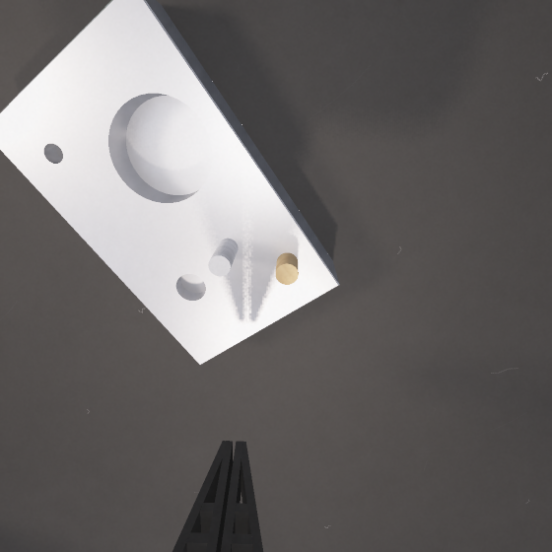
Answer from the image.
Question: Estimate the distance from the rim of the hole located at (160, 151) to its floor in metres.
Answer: 0.015

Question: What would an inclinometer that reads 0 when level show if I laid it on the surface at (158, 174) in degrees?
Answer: 0

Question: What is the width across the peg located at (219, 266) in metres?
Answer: 0.008

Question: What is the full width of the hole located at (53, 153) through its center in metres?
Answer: 0.007

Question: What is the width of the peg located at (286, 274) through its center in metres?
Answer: 0.008

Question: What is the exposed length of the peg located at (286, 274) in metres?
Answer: 0.011

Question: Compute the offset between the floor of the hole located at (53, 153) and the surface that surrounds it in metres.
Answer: 0.008

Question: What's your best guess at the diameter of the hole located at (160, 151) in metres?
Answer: 0.036

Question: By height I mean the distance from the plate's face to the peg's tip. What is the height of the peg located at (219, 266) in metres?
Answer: 0.019

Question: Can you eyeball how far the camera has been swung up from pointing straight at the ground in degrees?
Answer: 24

